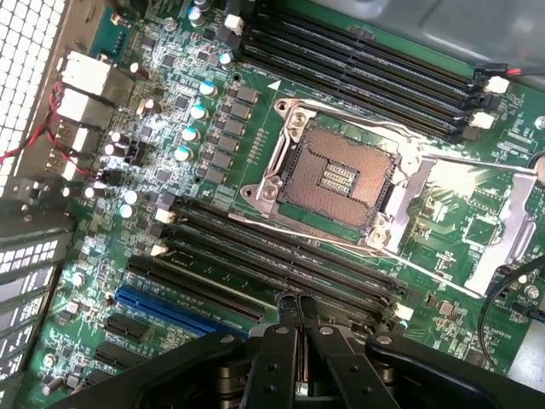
In this photo, of the socket lever at (x=473, y=163) and the spot at pixel (x=123, y=301), the one closer to the camera is the socket lever at (x=473, y=163).
The distance between the lens and the spot at pixel (x=142, y=348) is 216 mm.
The distance between the lens and the spot at pixel (x=75, y=349) is 218 mm.
The estimated distance from the socket lever at (x=473, y=163) to the spot at pixel (x=142, y=348) is 223 mm.
The spot at pixel (x=382, y=82) is at a depth of 195 mm.
The camera is separated from the spot at pixel (x=157, y=137) by 207 mm.
